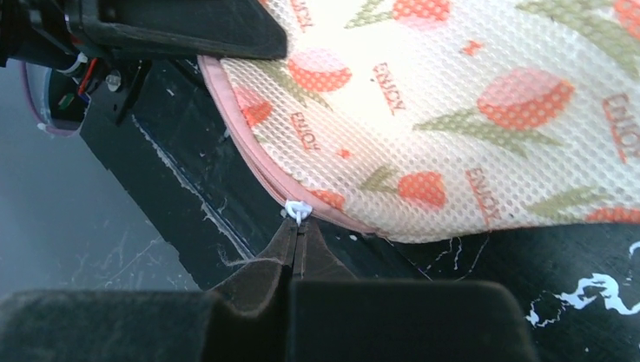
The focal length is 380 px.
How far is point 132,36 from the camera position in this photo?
0.142 metres

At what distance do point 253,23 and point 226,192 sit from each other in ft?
0.463

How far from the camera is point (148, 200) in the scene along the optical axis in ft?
1.048

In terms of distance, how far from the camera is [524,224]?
5.43 inches

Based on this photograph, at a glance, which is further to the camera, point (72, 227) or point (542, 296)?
point (72, 227)

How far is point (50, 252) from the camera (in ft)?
1.332

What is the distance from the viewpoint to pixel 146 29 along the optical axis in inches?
5.71

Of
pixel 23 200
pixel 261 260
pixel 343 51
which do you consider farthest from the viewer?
pixel 23 200

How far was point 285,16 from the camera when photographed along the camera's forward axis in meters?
0.172

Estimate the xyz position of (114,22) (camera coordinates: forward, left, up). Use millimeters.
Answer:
(140, 77, 59)

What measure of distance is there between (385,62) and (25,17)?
0.315 metres

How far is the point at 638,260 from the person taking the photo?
6.14 inches

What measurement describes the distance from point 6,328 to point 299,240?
88mm

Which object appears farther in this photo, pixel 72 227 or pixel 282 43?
pixel 72 227

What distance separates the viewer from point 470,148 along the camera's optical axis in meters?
0.143

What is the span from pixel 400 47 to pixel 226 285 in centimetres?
11.9

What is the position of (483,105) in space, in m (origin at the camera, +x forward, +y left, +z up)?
(0.139, -0.060, 0.028)

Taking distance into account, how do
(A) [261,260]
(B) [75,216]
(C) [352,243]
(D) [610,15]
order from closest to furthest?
(A) [261,260], (D) [610,15], (C) [352,243], (B) [75,216]

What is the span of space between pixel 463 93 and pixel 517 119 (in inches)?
0.86

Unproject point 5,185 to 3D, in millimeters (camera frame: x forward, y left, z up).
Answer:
(467, 396, -6)

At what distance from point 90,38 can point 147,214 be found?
0.209 metres

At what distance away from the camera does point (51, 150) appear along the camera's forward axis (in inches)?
15.99

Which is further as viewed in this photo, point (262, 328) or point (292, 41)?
point (292, 41)
